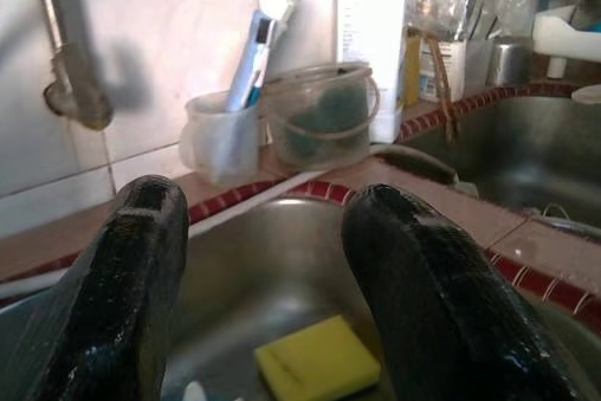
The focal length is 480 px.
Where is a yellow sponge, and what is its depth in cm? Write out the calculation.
Position in the image: (317, 364)
Endpoints: (270, 386), (364, 346)
Apparent span = sqrt((364 - 270)^2 + (386 - 346)^2) = 102 px
Real span ≈ 9.6 cm
Depth = focal length * real span / apparent span = 480 * 9.6 / 102 = 45.2 cm
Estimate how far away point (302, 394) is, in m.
0.411
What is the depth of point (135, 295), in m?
0.063
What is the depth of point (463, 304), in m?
0.064
